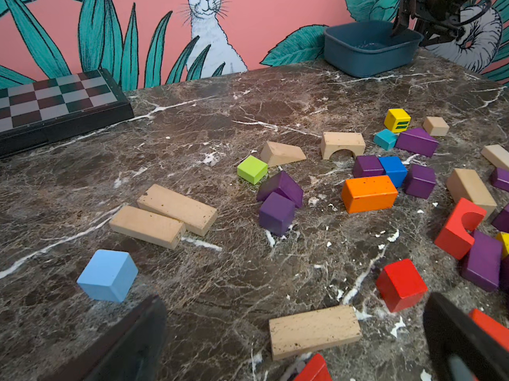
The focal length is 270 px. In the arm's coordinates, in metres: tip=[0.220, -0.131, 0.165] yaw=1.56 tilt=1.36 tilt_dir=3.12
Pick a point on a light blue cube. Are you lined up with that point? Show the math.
Light blue cube: pixel (106, 279)
Going straight down, the gripper lands: below the picture
Gap right in the picture ≈ -0.146 m
Gap up in the picture ≈ 0.068 m
Picture right, in the arm's axes = (cos(yaw), sin(yaw)) = (cos(1.56), sin(1.56)) = (0.011, 1.000)
Picture up, in the arm's axes = (-sin(yaw), cos(yaw)) = (-1.000, 0.011)
Move = gap right * picture right + gap up * picture up = -0.146 * (0.011, 1.000) + 0.068 * (-1.000, 0.011) = (-0.070, -0.145) m
Target = tip + move = (0.220, -0.131) + (-0.070, -0.145) = (0.150, -0.276) m
Distance to move = sqrt((-0.070)^2 + (-0.145)^2) = 0.161 m
Lined up (within 0.02 m)? 0.161 >= 0.02, so no
